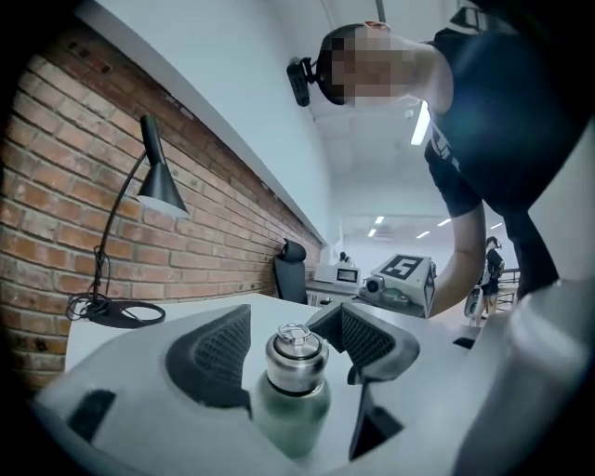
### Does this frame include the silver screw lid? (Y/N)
Y

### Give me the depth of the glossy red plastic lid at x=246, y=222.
can't see any glossy red plastic lid

